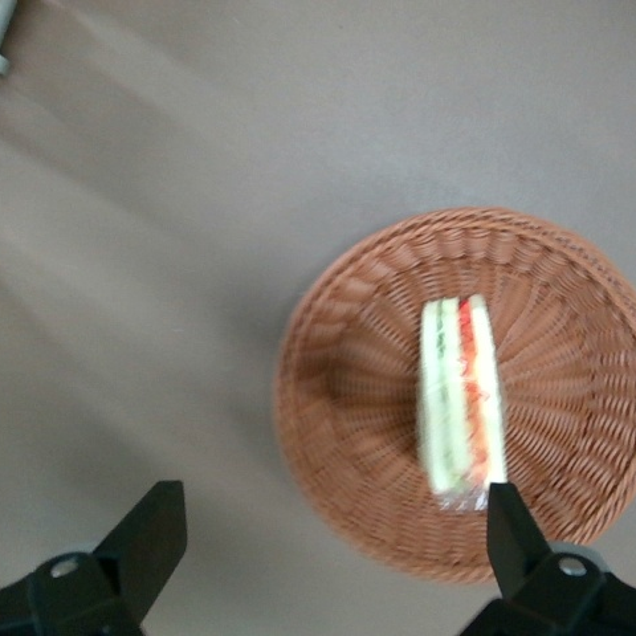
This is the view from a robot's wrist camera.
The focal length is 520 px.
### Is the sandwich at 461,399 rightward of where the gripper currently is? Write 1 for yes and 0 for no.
1

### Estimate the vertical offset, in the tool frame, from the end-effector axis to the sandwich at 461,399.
It's 1.1in down.

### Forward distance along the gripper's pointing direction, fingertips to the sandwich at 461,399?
7.2in in the pointing direction.

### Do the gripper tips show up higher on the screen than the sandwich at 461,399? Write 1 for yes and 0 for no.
0.

